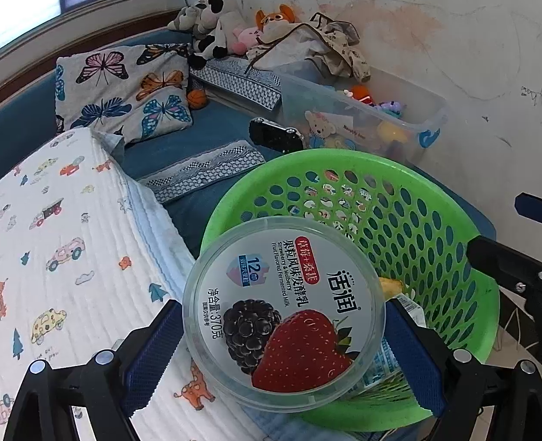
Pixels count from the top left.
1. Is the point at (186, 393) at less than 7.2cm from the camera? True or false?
False
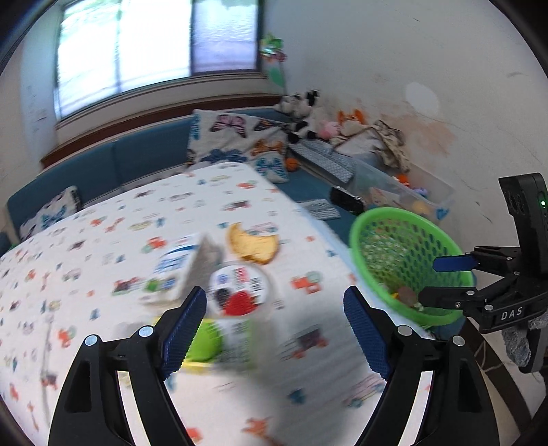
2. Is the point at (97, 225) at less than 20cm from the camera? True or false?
False
